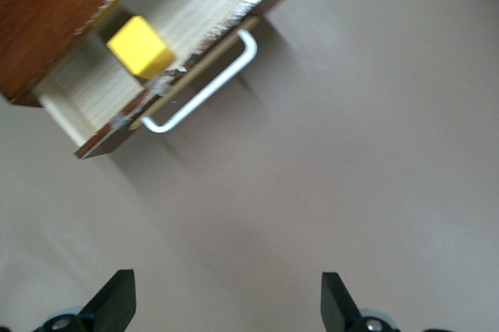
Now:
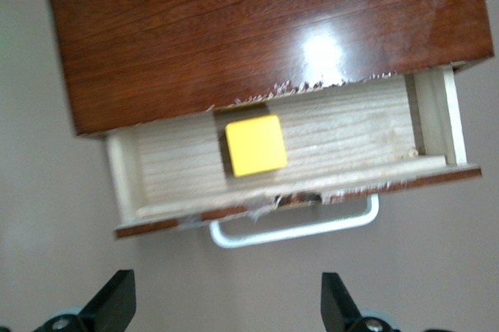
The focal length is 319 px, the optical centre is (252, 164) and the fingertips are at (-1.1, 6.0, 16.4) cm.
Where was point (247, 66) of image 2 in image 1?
out of view
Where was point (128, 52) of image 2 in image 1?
[4, 27]
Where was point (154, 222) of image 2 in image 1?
[96, 133]
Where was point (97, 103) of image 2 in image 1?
[8, 73]
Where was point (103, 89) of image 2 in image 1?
[5, 62]
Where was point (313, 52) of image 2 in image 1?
out of view
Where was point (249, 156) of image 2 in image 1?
[136, 54]
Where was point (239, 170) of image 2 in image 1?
[135, 69]
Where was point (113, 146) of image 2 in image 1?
[45, 102]
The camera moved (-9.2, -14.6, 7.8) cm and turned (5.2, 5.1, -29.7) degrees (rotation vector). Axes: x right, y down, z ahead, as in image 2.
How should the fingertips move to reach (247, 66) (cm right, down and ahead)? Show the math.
Same point in image 1: out of view, so can't triangulate
Depth by eye ≈ 25.2 cm
Right of the camera = (x - centre x) × depth / focal length = (247 - 252) × 25.2 / 319 = -0.4 cm
Down from the camera = (y - centre y) × depth / focal length = (66 - 164) × 25.2 / 319 = -7.7 cm
From the fingertips = (right, down, depth) - fingertips = (-0.4, -7.7, 25.2) - (-1.1, 6.0, 16.4) = (0.7, -13.7, 8.8) cm
Between the fingers? no
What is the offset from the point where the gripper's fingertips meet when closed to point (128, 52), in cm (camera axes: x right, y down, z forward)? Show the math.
Same point in image 1: (4, 27)
Lens distortion: small
With the camera's turn undone = (4, 27) rotated by (-5.2, -5.1, 29.7) degrees = (69, -60)
Shift in y = -60 - 52 = -112 px
Pixels from centre = -60 - 164 = -224 px
Depth = (focal length × move down - pixels from centre × move ahead) / shift = (319 × (-14.6) - (-224) × 7.8) / (-112) = (-4657.4 - (-1747.2)) / (-112) = -2910.2 / (-112) = 26.0 cm
Right of the camera ≈ -10.2 cm
Down from the camera ≈ -9.3 cm
From the fingertips = (right, down, depth) - fingertips = (-10.2, -9.3, 26.0) - (-1.1, 6.0, 16.4) = (-9.1, -15.3, 9.6) cm
Between the fingers? no
